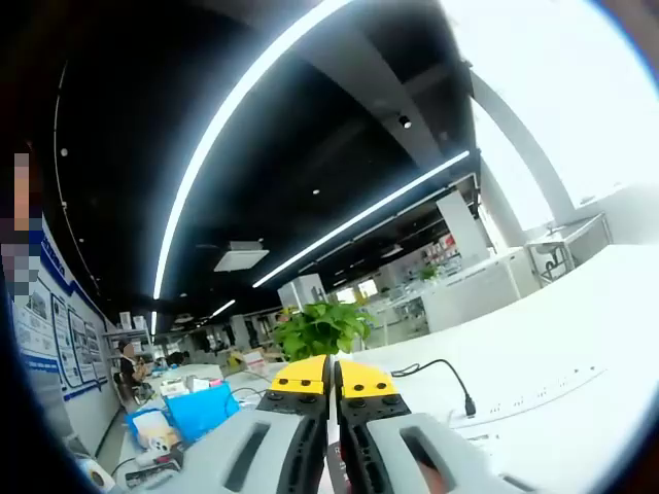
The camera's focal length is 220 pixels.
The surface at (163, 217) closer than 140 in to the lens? Yes.
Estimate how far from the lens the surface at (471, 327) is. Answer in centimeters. 66.6 cm.
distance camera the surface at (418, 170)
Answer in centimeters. 347.0 cm.
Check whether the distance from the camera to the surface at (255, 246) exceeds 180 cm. Yes.
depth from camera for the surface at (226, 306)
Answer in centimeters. 504.7 cm.
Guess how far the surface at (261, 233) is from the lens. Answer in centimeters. 368.4 cm.
